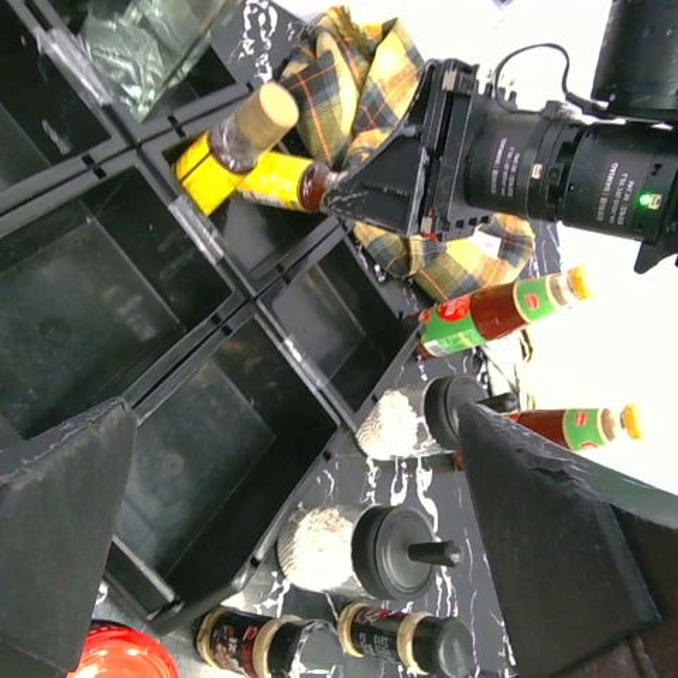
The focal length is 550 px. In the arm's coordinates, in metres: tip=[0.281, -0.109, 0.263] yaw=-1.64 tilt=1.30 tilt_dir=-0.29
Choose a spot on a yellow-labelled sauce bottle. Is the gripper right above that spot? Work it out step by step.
Yellow-labelled sauce bottle: pixel (228, 151)
Spot straight below the gripper: (47, 485)
Offset right in the picture ≈ 0.047 m
Offset up in the picture ≈ 0.201 m
Picture right, in the arm's axes = (cos(yaw), sin(yaw)) = (cos(-1.64), sin(-1.64)) = (-0.069, -0.998)
Picture up, in the arm's axes = (-sin(yaw), cos(yaw)) = (0.998, -0.069)
Move = offset right * picture right + offset up * picture up = 0.047 * (-0.069, -0.998) + 0.201 * (0.998, -0.069) = (0.197, -0.061) m
Goal = tip + move = (0.281, -0.109) + (0.197, -0.061) = (0.478, -0.170) m
Distance to move = sqrt(0.197^2 + (-0.061)^2) = 0.206 m
Lined up (within 0.02 m)? 0.206 >= 0.02, so no
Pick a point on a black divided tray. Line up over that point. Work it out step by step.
Black divided tray: pixel (58, 310)
Spot straight below the gripper: (47, 485)
Offset right in the picture ≈ -0.012 m
Offset up in the picture ≈ 0.113 m
Picture right, in the arm's axes = (cos(yaw), sin(yaw)) = (cos(-1.64), sin(-1.64)) = (-0.069, -0.998)
Picture up, in the arm's axes = (-sin(yaw), cos(yaw)) = (0.998, -0.069)
Move = offset right * picture right + offset up * picture up = -0.012 * (-0.069, -0.998) + 0.113 * (0.998, -0.069) = (0.114, 0.004) m
Goal = tip + move = (0.281, -0.109) + (0.114, 0.004) = (0.395, -0.105) m
Distance to move = sqrt(0.114^2 + 0.004^2) = 0.114 m
Lined up before moving (within 0.02 m)? 0.114 >= 0.02, so no
